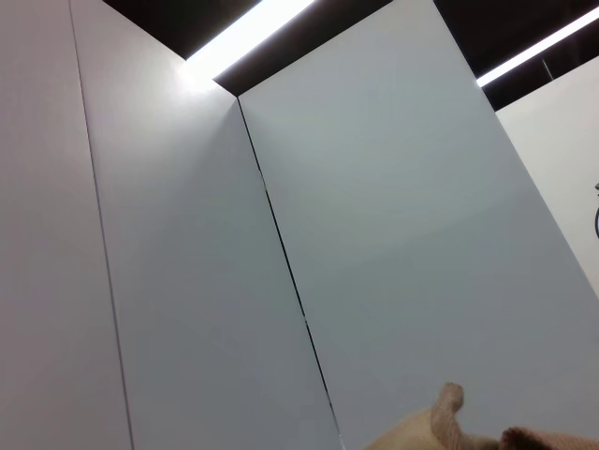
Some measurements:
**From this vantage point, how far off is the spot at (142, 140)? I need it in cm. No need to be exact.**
80 cm

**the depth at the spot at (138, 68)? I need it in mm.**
868 mm

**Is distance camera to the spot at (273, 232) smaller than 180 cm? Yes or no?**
yes

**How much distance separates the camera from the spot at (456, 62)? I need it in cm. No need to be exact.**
95 cm

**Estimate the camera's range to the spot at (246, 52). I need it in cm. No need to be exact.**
270 cm

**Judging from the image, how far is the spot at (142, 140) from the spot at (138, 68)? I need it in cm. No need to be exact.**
14 cm

